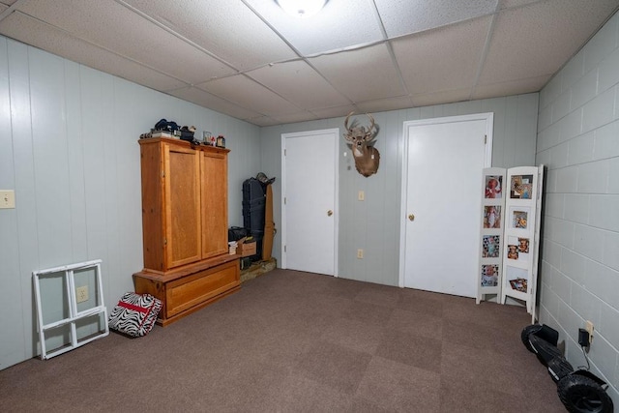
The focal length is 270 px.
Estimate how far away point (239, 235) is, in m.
3.615
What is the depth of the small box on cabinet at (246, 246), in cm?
364.1
